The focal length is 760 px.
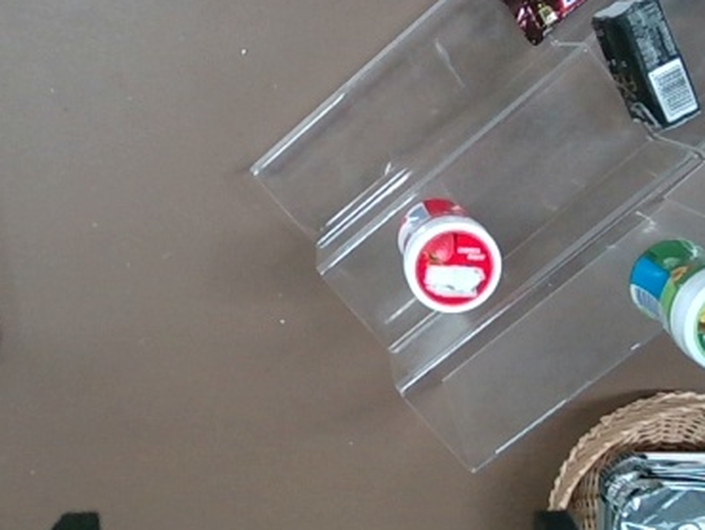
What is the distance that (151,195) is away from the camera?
570mm

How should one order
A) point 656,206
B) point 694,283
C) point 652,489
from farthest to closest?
1. point 652,489
2. point 656,206
3. point 694,283

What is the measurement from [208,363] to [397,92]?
0.844 ft

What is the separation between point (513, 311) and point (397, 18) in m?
0.229

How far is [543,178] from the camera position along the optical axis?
0.569 meters

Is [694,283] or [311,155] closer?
[694,283]

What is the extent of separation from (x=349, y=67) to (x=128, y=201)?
0.193 meters

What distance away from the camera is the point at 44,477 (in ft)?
2.080

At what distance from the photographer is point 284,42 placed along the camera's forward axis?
0.539 metres

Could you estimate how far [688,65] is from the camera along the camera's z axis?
0.538 metres

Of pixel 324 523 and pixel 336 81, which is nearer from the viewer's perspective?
pixel 336 81

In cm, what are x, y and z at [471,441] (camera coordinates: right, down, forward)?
(8.7, 12.8, 54.8)

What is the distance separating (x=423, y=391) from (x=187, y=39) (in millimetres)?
315

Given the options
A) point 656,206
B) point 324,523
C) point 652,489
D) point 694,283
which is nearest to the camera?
point 694,283

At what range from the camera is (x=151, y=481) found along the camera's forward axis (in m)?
0.633

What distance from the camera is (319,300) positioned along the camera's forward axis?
59.2 centimetres

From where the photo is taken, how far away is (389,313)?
576 millimetres

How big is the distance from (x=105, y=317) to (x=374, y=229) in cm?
22.2

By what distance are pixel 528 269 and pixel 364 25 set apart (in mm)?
218

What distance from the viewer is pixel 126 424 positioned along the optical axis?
0.619 metres

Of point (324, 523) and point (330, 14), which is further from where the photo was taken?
point (324, 523)

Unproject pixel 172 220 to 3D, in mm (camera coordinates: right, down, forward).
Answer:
(-136, -34, 574)

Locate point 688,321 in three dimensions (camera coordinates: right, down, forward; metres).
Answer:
(0.160, 0.027, 0.358)
